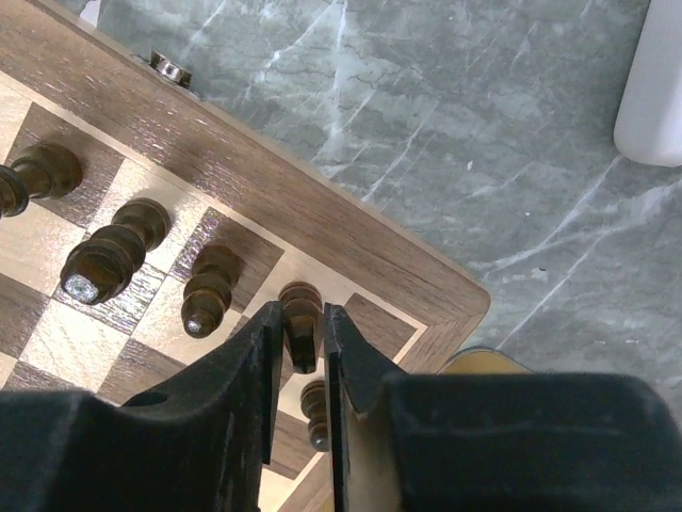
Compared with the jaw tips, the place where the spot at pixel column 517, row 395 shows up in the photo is lower.
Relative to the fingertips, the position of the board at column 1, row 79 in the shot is higher.
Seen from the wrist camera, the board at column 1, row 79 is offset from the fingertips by 91 millimetres to the left.
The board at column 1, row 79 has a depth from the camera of 137 millimetres.
